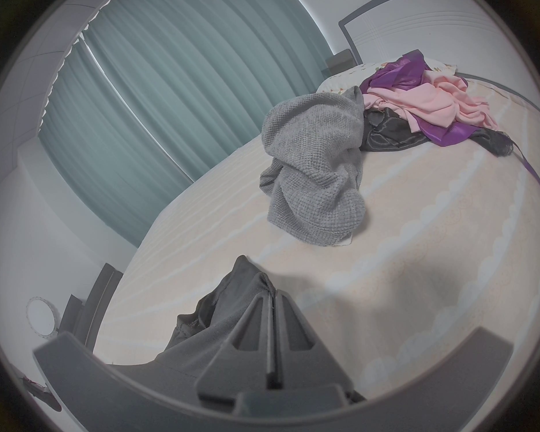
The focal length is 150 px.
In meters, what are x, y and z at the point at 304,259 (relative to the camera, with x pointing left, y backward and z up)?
(-0.036, -0.151, -0.046)

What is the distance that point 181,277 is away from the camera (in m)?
0.25

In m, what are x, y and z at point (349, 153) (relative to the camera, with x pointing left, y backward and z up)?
(-0.110, -0.183, 0.086)

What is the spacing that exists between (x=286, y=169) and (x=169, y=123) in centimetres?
143.3

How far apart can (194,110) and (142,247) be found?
111.0cm

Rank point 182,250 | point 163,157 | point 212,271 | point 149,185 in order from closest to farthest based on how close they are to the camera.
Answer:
point 212,271, point 182,250, point 163,157, point 149,185

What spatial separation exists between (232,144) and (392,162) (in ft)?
4.20

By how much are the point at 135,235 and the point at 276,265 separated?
2.50 metres

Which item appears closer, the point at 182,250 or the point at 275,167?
the point at 275,167

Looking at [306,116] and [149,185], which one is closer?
[306,116]

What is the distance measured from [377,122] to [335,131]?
131 millimetres

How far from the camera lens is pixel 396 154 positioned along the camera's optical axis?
0.17 metres

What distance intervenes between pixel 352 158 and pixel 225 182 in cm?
43.5

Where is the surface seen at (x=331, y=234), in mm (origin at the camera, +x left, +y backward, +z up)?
(-54, -123, -16)

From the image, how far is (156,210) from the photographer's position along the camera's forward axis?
4.931 ft

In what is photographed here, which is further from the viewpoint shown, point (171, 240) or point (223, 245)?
point (171, 240)

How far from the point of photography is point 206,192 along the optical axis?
0.59 metres

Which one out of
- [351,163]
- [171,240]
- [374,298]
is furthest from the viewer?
[171,240]

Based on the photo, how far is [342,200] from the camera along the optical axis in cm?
11.8

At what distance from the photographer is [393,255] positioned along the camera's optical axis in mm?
103

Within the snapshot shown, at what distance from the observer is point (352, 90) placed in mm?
209

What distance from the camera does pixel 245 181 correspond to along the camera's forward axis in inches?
15.73

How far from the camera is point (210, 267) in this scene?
22.6 centimetres
